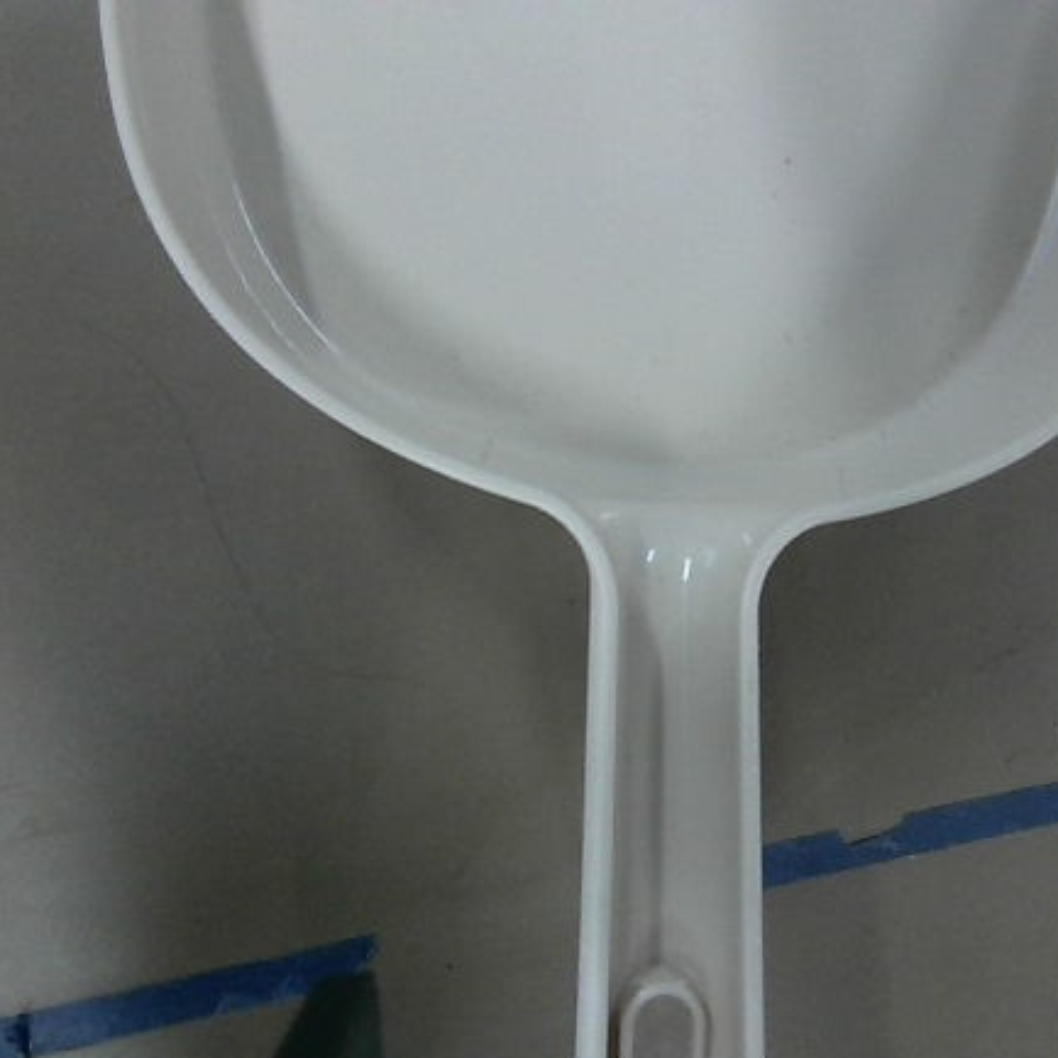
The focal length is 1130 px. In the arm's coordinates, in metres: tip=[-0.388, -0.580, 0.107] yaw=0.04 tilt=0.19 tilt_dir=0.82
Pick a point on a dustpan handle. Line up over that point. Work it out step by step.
Dustpan handle: at (670, 807)
Going straight down, the gripper lands at: (676, 932)
Error right in the picture ≈ 0.001 m
Error up in the picture ≈ 0.021 m
Picture right, in the arm's axes = (cos(yaw), sin(yaw)) = (cos(0.04), sin(0.04)) = (0.999, 0.040)
Picture up, in the arm's axes = (-sin(yaw), cos(yaw)) = (-0.040, 0.999)
Move = error right · picture right + error up · picture up = 0.001 · (0.999, 0.040) + 0.021 · (-0.040, 0.999) = (0.000, 0.021) m
Target = tip + move = (-0.388, -0.580) + (0.000, 0.021) = (-0.388, -0.559) m
Distance to move = √(0.000² + 0.021²) = 0.021 m
Lined up to begin with (within 0.02 m)? 0.021 ≥ 0.02, so no
